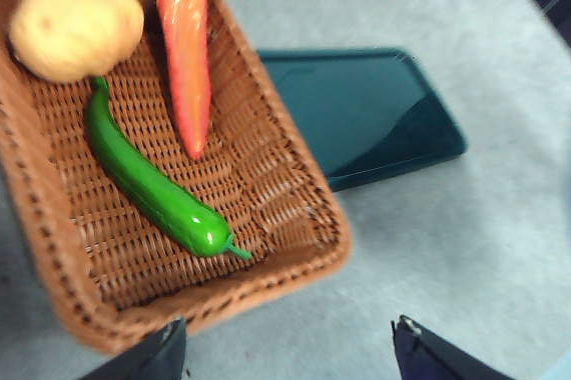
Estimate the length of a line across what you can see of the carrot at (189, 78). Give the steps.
Real size ~ 3.0 cm
Edges: (169, 80), (209, 78)
Apparent size = sqrt((209 - 169)**2 + (80 - 78)**2) = 40 px
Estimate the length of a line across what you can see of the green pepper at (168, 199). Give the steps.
Real size ~ 14.0 cm
Edges: (87, 105), (216, 255)
Apparent size = sqrt((216 - 87)**2 + (255 - 105)**2) = 198 px
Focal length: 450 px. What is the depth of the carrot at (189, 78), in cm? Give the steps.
Distance = focal length * real size / apparent size = 450 * 3.0 / 40 = 33.8 cm
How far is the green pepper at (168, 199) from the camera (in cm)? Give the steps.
Distance = focal length * real size / apparent size = 450 * 14.0 / 198 = 31.8 cm
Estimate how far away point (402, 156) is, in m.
0.49
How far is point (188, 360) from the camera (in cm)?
29.9
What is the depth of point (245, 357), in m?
0.32
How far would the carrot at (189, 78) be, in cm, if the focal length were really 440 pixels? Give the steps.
Distance = focal length * real size / apparent size = 440 * 3.0 / 40 = 33.0 cm
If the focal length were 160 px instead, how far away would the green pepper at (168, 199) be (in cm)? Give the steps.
Distance = focal length * real size / apparent size = 160 * 14.0 / 198 = 11.3 cm
